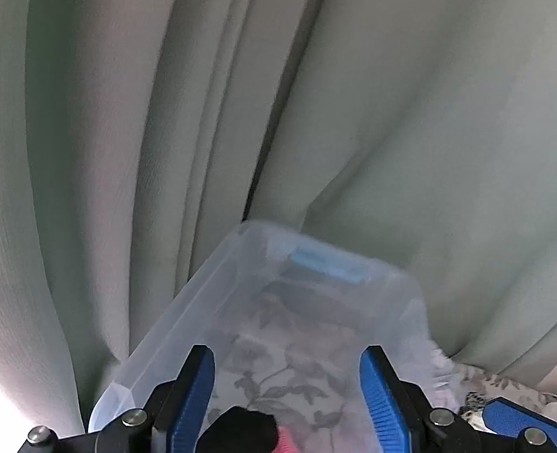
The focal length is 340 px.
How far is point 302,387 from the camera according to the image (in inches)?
15.19

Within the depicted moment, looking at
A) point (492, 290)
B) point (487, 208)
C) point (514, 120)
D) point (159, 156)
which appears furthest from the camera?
point (492, 290)

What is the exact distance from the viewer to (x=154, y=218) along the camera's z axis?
25.7 cm

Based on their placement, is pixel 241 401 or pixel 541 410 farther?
pixel 541 410

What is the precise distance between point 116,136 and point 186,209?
0.166 metres

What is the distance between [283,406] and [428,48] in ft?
1.407

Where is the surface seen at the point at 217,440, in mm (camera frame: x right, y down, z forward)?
(-59, 200, 268)

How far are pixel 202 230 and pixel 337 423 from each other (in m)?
0.281

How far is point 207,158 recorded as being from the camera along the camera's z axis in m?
0.309

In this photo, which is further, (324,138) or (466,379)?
(466,379)

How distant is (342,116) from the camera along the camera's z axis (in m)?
0.342

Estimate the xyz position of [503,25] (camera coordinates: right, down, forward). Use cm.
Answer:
(22.3, -21.4, 23.9)

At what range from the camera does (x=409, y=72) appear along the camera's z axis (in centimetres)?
30.5

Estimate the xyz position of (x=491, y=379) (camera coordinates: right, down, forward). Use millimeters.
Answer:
(367, 251, 444)

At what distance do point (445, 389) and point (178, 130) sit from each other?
0.402m

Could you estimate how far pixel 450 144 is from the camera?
318 millimetres

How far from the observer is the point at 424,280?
1.317ft

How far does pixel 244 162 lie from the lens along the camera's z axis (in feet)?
1.136

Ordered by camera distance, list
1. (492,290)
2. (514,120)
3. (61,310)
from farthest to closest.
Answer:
(492,290) > (514,120) > (61,310)

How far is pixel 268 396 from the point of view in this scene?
364mm

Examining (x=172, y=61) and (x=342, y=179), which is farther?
(x=342, y=179)

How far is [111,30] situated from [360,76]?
0.262m

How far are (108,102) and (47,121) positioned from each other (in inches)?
1.22
